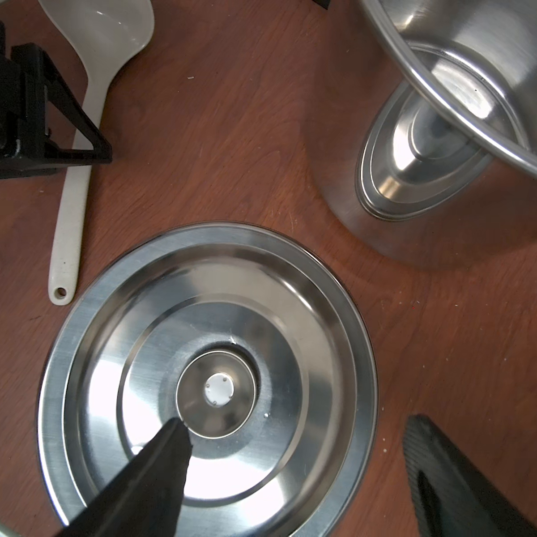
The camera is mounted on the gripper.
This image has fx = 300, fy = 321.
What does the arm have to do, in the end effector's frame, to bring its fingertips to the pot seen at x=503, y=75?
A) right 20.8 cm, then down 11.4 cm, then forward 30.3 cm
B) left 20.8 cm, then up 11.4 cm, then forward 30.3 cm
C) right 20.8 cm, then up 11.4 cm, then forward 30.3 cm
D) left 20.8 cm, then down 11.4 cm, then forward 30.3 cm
C)
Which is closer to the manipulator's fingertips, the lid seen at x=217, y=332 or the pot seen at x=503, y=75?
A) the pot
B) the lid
B)
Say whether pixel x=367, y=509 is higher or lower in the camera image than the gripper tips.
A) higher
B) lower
B)
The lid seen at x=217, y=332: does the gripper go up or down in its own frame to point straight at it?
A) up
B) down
B)
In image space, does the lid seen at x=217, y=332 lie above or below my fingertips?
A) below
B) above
B)
